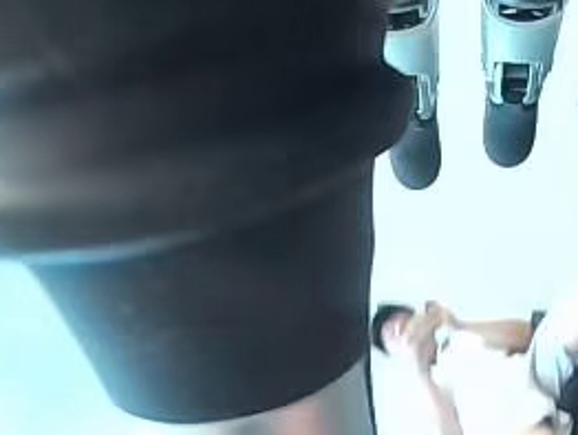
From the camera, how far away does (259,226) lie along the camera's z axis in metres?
0.07

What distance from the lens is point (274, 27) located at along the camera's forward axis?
0.07 metres

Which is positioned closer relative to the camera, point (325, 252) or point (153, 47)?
point (153, 47)

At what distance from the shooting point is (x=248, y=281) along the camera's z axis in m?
0.08

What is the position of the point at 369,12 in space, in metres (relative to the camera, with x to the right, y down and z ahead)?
(0.009, -0.021, 0.075)

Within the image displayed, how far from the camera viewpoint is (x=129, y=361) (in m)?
0.09

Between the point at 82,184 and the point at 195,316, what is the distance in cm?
2.0

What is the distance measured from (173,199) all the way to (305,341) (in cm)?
5.2

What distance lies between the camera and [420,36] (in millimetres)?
179

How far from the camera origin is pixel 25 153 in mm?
71

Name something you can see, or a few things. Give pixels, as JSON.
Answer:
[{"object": "person", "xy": [541, 402]}]

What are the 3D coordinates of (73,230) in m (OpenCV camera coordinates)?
(-0.021, 0.002, 0.071)

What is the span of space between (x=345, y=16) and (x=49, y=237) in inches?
1.47

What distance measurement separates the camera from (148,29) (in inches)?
2.65

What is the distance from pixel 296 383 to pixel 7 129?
0.215 ft

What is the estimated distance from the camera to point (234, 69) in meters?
0.07
